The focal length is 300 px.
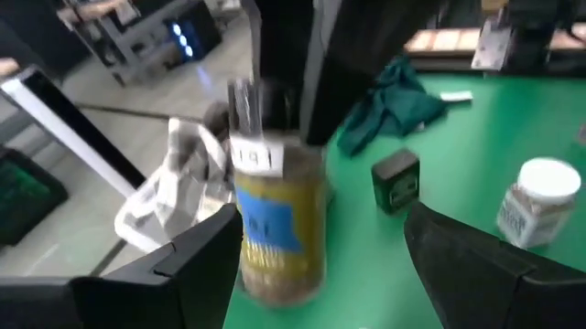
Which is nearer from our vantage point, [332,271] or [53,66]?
[332,271]

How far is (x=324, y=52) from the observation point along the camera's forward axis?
0.098 metres

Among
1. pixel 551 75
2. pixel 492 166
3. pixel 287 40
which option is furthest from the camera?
pixel 551 75

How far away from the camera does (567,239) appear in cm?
33.5

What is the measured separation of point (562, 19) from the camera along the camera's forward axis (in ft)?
1.502

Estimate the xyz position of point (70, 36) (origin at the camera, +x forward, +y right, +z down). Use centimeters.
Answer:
(369.0, -283.1, -165.4)

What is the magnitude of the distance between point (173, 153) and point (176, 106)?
261.7 cm

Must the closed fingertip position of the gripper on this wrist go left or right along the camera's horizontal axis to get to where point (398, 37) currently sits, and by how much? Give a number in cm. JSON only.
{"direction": "right", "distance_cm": 2.6}

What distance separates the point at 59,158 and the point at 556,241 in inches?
133.08

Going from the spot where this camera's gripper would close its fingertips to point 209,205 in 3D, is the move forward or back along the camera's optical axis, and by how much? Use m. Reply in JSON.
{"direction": "forward", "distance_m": 0.218}

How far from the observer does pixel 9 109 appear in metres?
2.181

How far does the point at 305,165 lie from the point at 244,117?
3.4 cm

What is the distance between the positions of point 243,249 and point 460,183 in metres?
0.382

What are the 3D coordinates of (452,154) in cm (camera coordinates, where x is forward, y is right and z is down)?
(46.1, 24.5, -1.9)

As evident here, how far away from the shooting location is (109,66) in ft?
10.573

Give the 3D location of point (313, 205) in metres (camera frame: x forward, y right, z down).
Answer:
(0.137, 0.008, 0.017)

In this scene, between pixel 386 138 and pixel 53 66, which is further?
pixel 53 66

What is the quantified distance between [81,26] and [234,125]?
383.5 centimetres

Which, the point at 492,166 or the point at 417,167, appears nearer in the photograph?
the point at 417,167

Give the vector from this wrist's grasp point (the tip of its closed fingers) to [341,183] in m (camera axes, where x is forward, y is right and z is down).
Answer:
(0.376, 0.065, 0.007)

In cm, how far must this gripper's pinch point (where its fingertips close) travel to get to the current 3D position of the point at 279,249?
3.7

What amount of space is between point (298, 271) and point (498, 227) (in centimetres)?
33.6

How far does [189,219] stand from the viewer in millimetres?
333

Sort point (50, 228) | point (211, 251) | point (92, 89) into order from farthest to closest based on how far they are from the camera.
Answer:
point (92, 89)
point (50, 228)
point (211, 251)

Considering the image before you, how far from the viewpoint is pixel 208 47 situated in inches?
132.17

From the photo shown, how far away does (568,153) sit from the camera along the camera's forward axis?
0.408 m

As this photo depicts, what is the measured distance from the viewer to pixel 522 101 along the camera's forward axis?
49.6 centimetres
